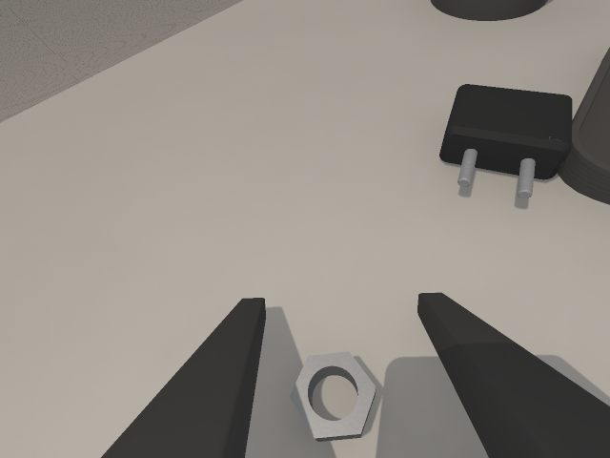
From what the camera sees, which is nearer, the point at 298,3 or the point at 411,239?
the point at 411,239

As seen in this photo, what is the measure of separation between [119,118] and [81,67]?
6.451 feet

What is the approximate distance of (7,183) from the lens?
0.170 m

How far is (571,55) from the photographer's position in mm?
171

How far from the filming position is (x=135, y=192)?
155mm

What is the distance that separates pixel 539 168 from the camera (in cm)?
12.5

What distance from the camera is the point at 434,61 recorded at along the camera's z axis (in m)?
0.183

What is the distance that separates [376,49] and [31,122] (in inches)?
7.84

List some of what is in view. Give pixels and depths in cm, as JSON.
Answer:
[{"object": "nut", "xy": [314, 377], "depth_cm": 9.3}, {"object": "charger", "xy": [508, 134], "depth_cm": 12.1}]

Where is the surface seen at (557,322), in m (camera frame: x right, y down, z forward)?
(0.073, 0.027, 0.101)

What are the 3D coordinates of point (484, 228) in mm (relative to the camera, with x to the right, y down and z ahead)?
(62, 0, 122)

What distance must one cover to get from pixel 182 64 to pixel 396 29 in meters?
0.130

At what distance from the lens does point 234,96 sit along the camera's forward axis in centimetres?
18.8

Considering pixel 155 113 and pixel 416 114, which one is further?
pixel 155 113

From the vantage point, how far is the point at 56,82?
65.43 inches

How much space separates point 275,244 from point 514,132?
0.092 meters

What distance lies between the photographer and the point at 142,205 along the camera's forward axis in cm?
15.0

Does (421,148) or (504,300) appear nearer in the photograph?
(504,300)
